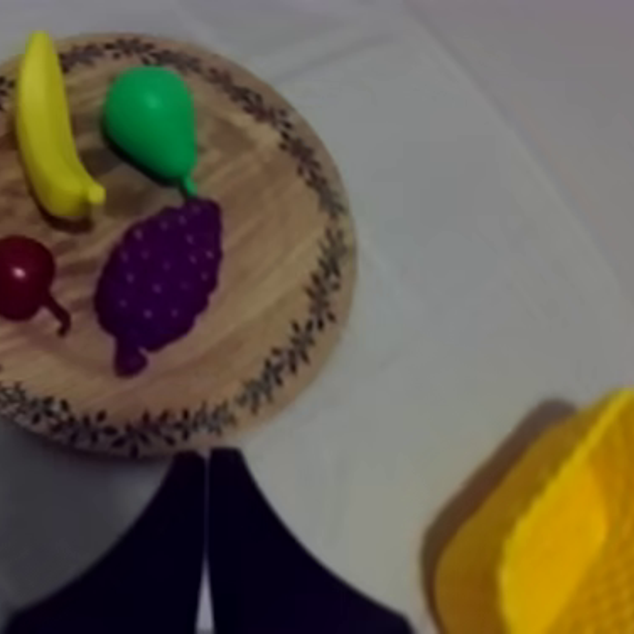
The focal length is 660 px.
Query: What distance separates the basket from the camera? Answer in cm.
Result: 48.2
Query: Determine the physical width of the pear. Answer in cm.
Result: 6.4
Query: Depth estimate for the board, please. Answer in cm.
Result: 47.3
